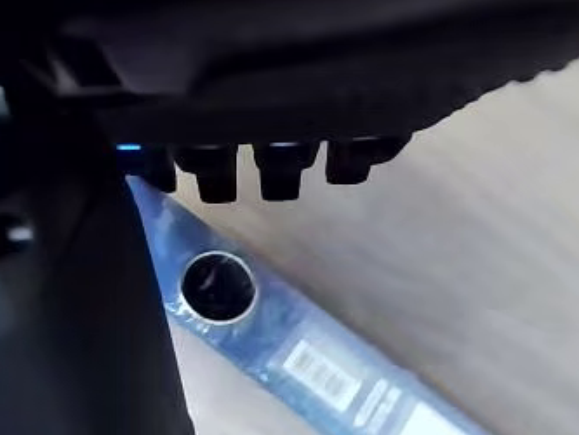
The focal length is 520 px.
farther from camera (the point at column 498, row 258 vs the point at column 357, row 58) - the point at column 498, row 258
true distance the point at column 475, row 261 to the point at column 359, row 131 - 6 in
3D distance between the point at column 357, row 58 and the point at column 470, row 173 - 6 in
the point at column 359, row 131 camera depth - 3 in
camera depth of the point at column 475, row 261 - 8 in
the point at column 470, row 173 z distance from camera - 8 in
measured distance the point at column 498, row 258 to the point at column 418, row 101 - 6 in
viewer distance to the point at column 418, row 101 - 3 in
